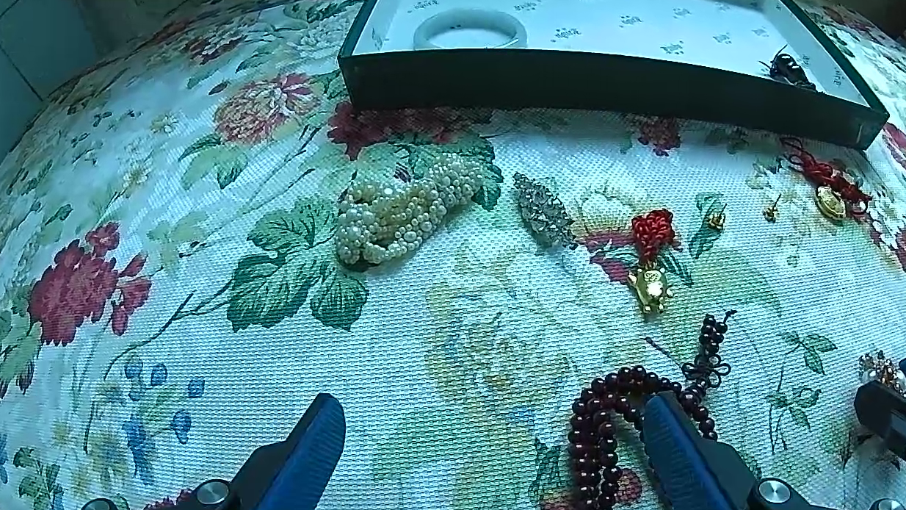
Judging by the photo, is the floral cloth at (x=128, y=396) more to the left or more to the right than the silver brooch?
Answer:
left
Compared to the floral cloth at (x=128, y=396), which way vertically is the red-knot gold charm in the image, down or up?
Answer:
up
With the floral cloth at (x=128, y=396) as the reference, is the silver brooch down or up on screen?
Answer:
up
